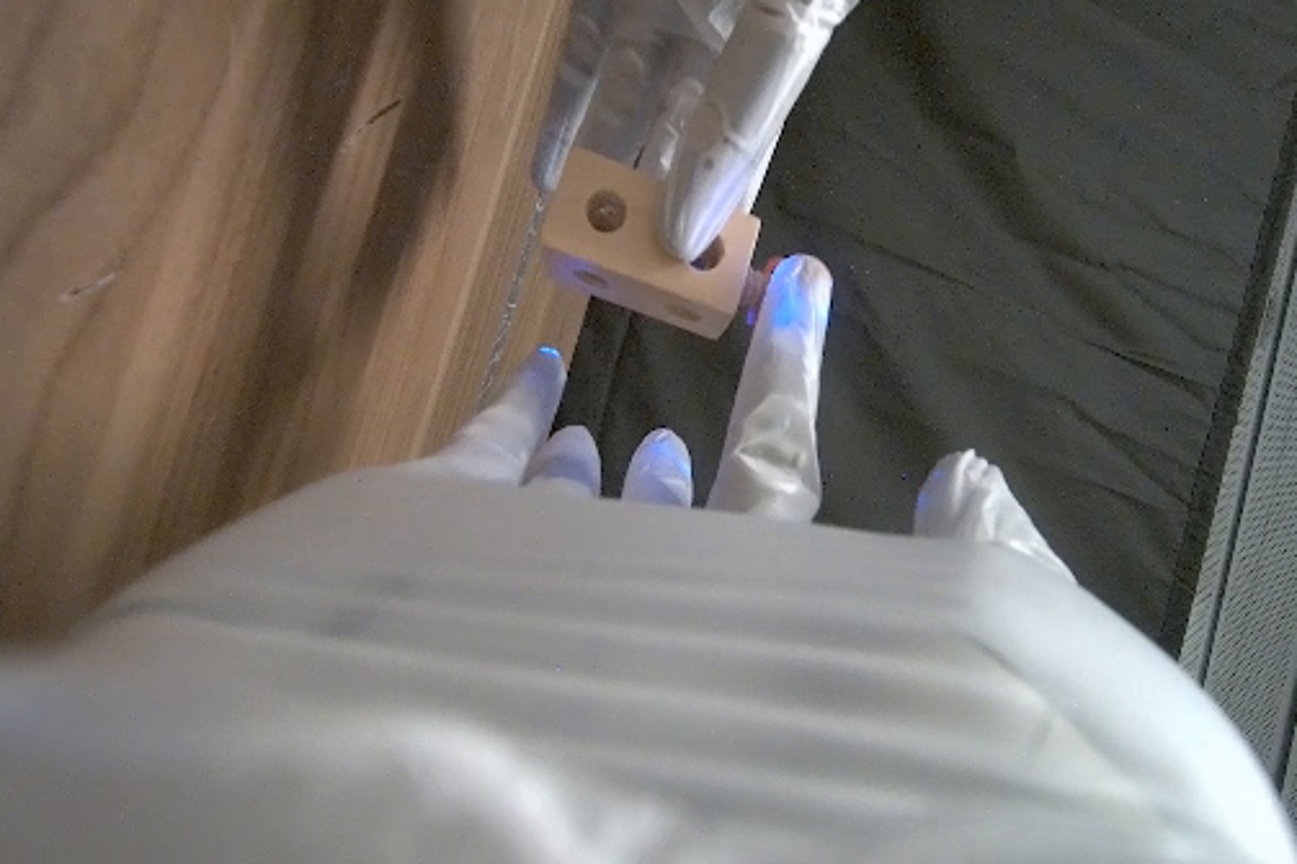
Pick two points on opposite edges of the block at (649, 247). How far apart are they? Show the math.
Real size ≈ 5.5 cm
Edges: (546, 206), (743, 285)
Size in the image = √((743 - 546)² + (285 - 206)²) = 212 px
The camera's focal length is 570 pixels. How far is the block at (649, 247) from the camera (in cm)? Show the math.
Distance from the camera = focal length × real size / size in the image = 570 × 5.5 / 212 = 14.8 cm
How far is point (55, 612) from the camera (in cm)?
13.7
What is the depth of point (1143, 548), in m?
0.713
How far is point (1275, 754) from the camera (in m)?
1.136
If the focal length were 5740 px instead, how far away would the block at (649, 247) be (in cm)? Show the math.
Distance from the camera = focal length × real size / size in the image = 5740 × 5.5 / 212 = 148.9 cm
